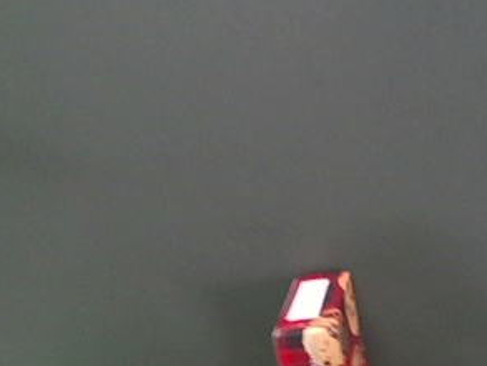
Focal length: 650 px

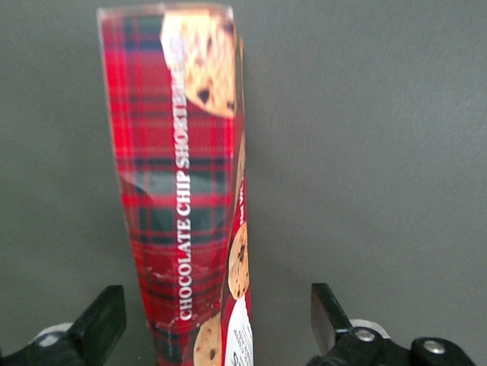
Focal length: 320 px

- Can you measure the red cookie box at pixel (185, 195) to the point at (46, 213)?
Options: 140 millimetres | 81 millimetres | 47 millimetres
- 140 millimetres
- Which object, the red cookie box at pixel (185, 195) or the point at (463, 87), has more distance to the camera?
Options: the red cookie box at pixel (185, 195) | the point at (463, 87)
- the point at (463, 87)
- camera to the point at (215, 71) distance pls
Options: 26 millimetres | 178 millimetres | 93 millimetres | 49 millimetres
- 93 millimetres
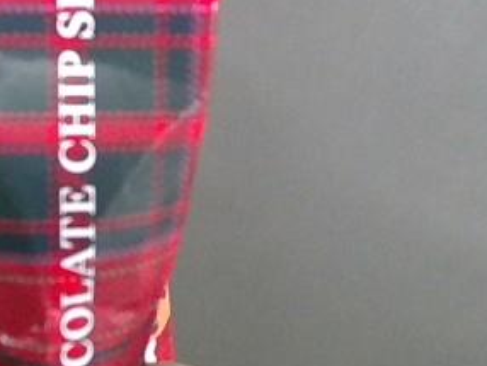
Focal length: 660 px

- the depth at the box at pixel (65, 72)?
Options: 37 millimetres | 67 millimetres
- 67 millimetres
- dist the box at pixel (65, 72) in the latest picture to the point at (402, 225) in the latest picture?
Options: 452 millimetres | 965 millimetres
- 452 millimetres
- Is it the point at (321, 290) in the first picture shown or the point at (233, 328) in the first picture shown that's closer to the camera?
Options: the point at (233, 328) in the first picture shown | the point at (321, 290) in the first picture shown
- the point at (321, 290) in the first picture shown
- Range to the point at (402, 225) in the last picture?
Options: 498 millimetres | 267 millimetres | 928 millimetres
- 498 millimetres
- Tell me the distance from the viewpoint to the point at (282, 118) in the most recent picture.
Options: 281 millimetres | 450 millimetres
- 450 millimetres
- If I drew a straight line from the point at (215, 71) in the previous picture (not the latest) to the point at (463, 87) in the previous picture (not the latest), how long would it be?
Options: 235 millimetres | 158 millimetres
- 158 millimetres
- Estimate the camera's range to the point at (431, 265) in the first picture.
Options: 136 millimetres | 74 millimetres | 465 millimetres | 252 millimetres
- 465 millimetres
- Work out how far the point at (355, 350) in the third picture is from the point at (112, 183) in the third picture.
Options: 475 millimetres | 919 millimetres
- 475 millimetres
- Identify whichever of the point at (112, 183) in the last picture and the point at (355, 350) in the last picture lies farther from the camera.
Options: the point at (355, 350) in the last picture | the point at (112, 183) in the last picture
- the point at (355, 350) in the last picture
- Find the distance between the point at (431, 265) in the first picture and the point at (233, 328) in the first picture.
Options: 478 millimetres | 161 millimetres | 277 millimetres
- 161 millimetres
